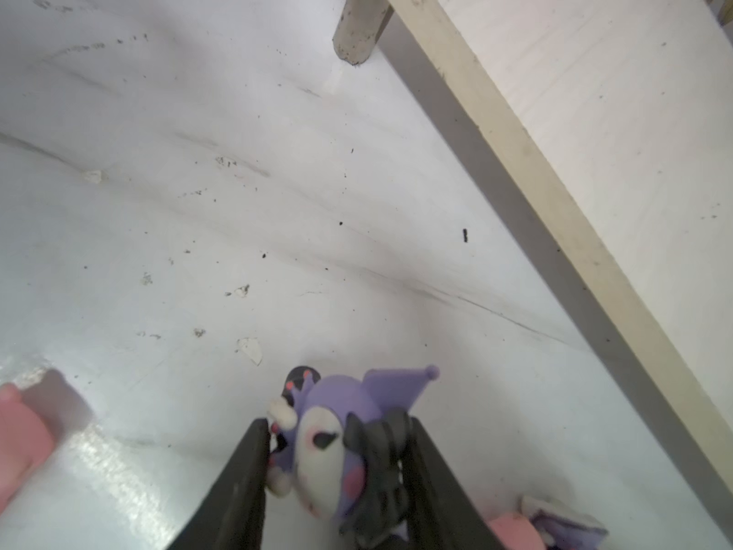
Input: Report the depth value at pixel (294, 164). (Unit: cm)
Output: roughly 15 cm
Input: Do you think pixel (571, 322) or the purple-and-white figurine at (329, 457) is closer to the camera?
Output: the purple-and-white figurine at (329, 457)
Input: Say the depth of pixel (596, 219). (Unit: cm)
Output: roughly 14 cm
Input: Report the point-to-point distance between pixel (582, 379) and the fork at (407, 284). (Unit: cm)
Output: I can't answer that: there isn't a fork in the photo.
